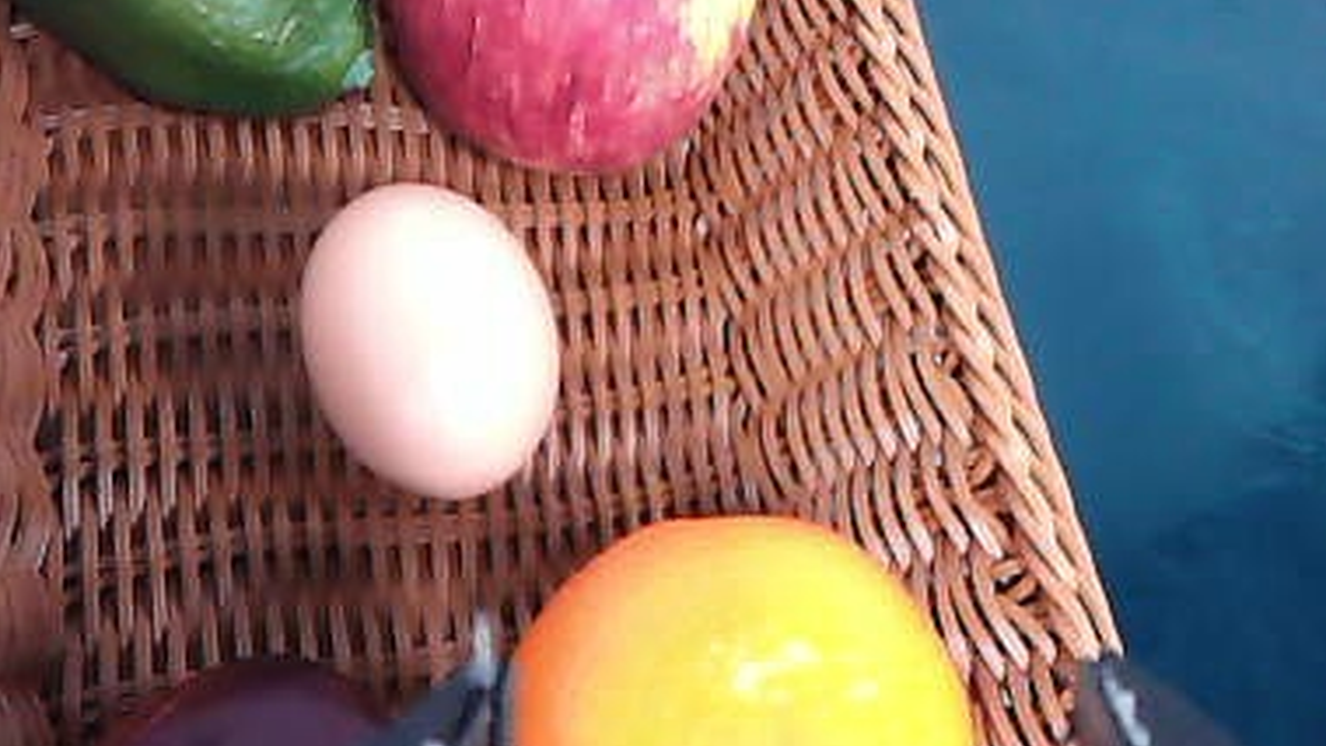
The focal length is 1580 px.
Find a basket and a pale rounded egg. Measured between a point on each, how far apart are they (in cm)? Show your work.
Basket: at (54, 485), depth ~ 27.2 cm
Pale rounded egg: at (428, 323), depth ~ 26.7 cm
Gap in the image plane ~ 7.0 cm
Depth gap = 27.2 - 26.7 = 0.5 cm
Straight-line distance = sqrt(gap in the image plane**2 + depth gap**2) = sqrt(7.0**2 + 0.5**2) = 7.0 cm
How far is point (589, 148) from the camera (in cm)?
30.6
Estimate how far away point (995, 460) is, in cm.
28.2
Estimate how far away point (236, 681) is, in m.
0.222
